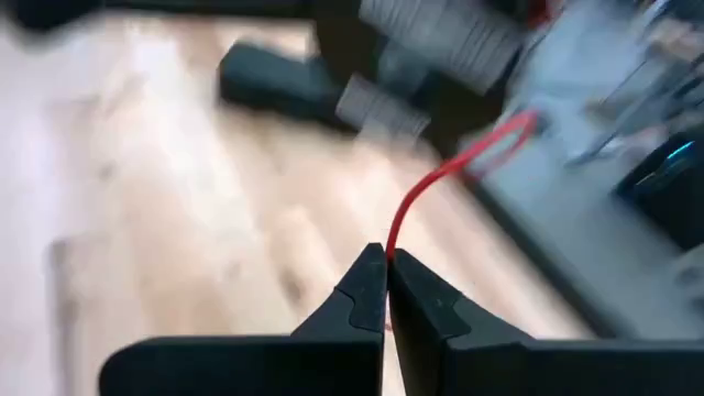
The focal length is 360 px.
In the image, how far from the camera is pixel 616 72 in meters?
3.735

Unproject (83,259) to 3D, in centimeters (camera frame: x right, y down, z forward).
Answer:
(-17.5, 3.8, 22.9)

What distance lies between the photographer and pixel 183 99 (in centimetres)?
36.1

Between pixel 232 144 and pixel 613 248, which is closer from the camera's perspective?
pixel 232 144

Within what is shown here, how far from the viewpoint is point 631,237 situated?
1.844 meters

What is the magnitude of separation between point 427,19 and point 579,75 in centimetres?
414.6

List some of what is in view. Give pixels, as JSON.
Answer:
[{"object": "free reddish-orange cord", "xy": [419, 189]}]

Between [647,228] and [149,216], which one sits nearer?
[149,216]

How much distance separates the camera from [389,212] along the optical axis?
0.342 m

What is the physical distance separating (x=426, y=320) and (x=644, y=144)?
3261mm

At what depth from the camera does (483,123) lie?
11.9 cm

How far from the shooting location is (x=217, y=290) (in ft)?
0.792

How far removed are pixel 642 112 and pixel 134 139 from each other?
8.988 feet

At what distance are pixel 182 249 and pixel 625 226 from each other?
228.0 cm

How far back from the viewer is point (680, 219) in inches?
71.52

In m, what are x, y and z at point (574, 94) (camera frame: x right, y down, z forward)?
(1.927, -0.926, 3.089)

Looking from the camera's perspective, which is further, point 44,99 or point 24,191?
point 44,99

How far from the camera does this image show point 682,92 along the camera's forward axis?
1.868m
